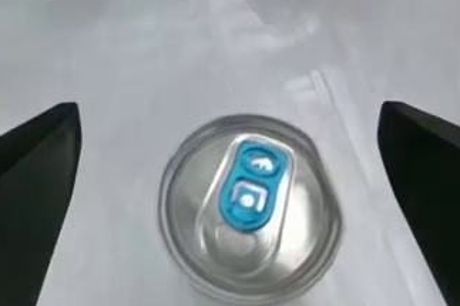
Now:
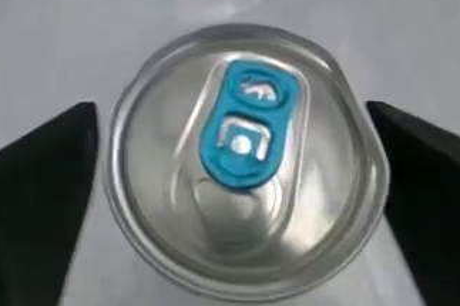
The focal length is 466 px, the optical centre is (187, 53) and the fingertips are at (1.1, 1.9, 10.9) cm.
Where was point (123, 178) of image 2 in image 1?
[168, 218]
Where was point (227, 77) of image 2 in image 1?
[238, 153]
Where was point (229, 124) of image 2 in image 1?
[239, 186]
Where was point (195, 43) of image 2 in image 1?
[217, 127]
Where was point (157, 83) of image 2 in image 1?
[191, 155]
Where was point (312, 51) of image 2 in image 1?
[299, 136]
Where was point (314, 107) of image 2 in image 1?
[298, 175]
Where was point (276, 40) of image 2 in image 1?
[275, 126]
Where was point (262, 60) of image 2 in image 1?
[264, 140]
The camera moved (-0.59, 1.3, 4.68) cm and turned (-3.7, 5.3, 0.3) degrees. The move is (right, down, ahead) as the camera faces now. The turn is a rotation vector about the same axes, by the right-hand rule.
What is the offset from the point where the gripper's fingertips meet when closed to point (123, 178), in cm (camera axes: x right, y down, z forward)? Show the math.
In image 1: (168, 218)
Lens distortion: small
With the camera's turn undone = (168, 218) rotated by (3.7, -5.3, -0.3) degrees = (126, 186)
Disparity in y = 186 - 178 = 8 px, too small to triangulate
Depth by eye: about 9.0 cm
Right of the camera = (x - centre x) * depth / focal length = (123 - 187) * 9.0 / 466 = -1.2 cm
Down from the camera = (y - centre y) * depth / focal length = (178 - 53) * 9.0 / 466 = 2.4 cm
Offset = (right, down, depth) - fingertips = (-1.2, 2.4, 9.0) - (1.1, 1.9, 10.9) = (-2.3, 0.5, -1.9) cm
Between the fingers? maybe
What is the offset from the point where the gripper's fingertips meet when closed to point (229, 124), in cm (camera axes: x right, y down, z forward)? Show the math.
In image 1: (239, 186)
Lens distortion: small
With the camera's turn undone = (239, 186) rotated by (3.7, -5.3, -0.3) degrees = (196, 153)
Disparity in x = 196 - 229 = -33 px
Pixels from centre = 196 - 187 = 9 px
Depth = (focal length * move right - pixels from centre * move ahead) / disparity = (466 * (-0.59) - 9 * 4.68) / (-33) = (-274.94 - 42.12) / (-33) = -317.06 / (-33) = 9.6 cm
Right of the camera = (x - centre x) * depth / focal length = (229 - 187) * 9.6 / 466 = 0.9 cm
Down from the camera = (y - centre y) * depth / focal length = (124 - 53) * 9.6 / 466 = 1.5 cm
Offset = (right, down, depth) - fingertips = (0.9, 1.5, 9.6) - (1.1, 1.9, 10.9) = (-0.2, -0.4, -1.3) cm
Between the fingers? yes
